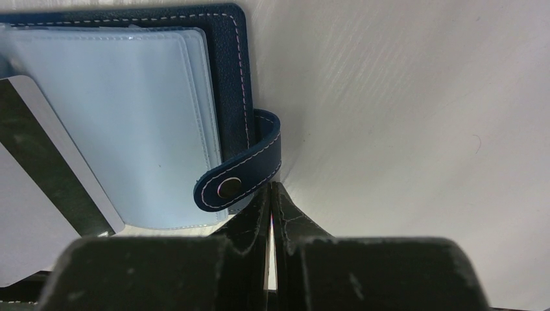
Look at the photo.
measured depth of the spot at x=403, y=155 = 0.150 m.
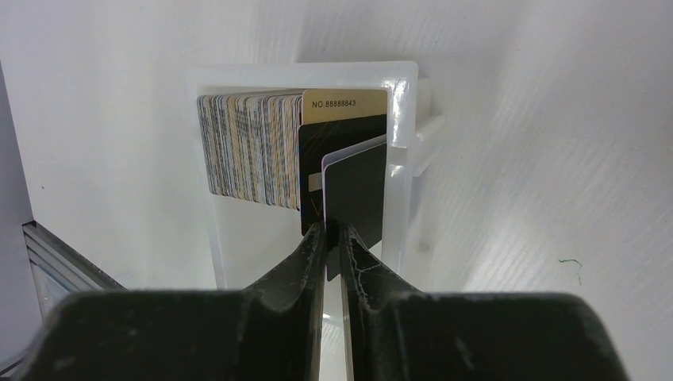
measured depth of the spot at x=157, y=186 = 0.344 m.
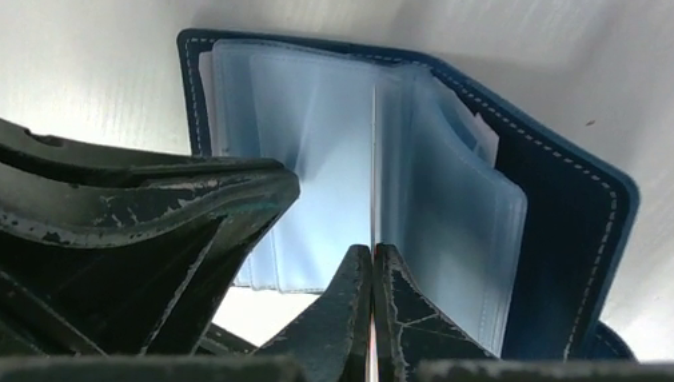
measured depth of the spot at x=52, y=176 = 0.133 m.
